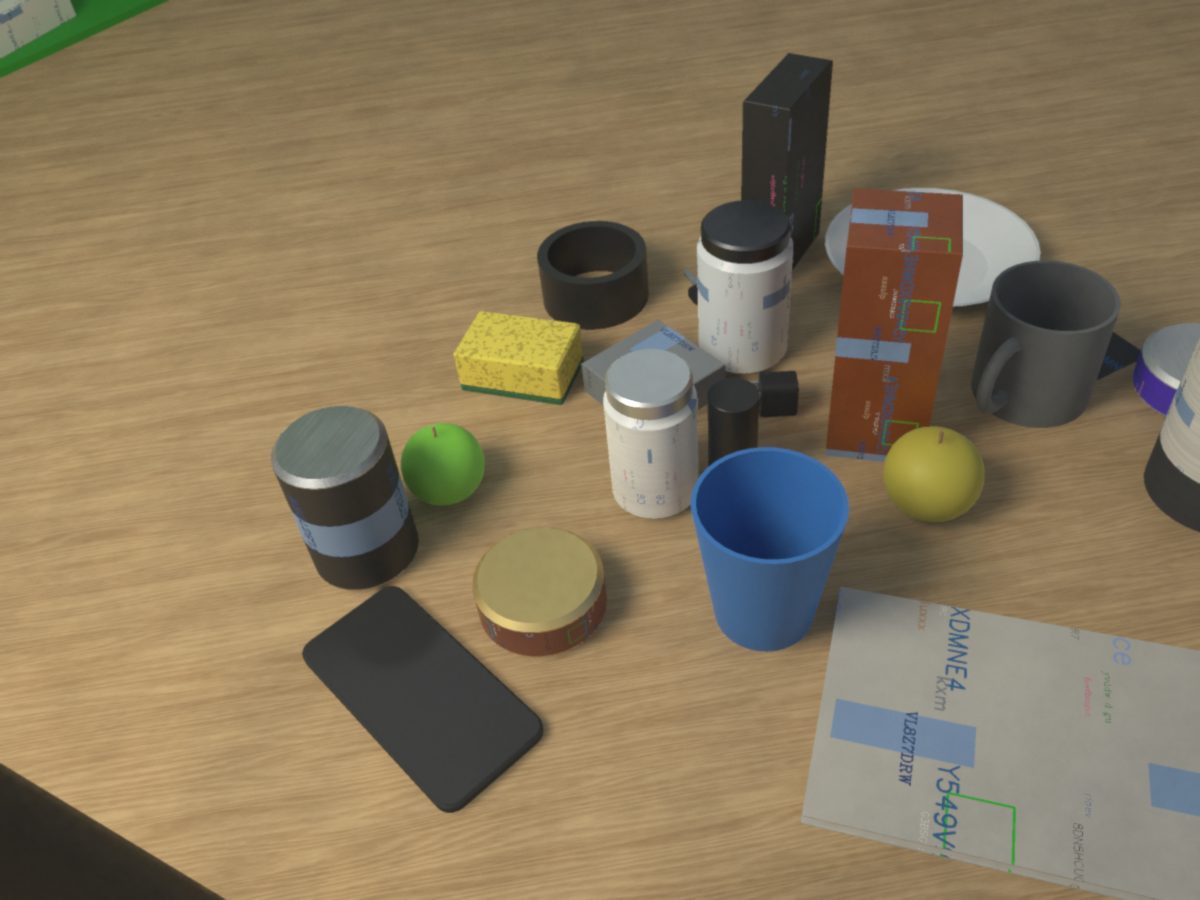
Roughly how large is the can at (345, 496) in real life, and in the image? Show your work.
Real size ~ 12.5 cm
Edge pixels: (316, 410), (375, 586)
Apparent size = sqrt((375 - 316)**2 + (586 - 410)**2) = 186 px
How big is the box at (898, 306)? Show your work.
Real size ~ 19.4 cm
Edge pixels: (882, 461), (910, 191)
Apparent size = sqrt((910 - 882)**2 + (461 - 191)**2) = 271 px
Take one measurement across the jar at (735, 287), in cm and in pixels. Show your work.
Real size ~ 6.9 cm
Edge pixels: (698, 287), (790, 287)
Apparent size = 790 - 698 = 92 px
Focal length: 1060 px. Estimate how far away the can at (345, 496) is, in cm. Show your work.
Depth = focal length * real size / apparent size = 1060 * 12.5 / 186 = 71.2 cm
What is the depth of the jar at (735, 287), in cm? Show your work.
Depth = focal length * real size / apparent size = 1060 * 6.9 / 92 = 79.5 cm
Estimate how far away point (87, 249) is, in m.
1.058
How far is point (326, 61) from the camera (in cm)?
132.6
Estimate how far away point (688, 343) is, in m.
0.833
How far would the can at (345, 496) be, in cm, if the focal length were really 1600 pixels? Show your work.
Depth = focal length * real size / apparent size = 1600 * 12.5 / 186 = 107.5 cm
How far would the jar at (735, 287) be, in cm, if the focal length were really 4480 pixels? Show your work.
Depth = focal length * real size / apparent size = 4480 * 6.9 / 92 = 336.0 cm
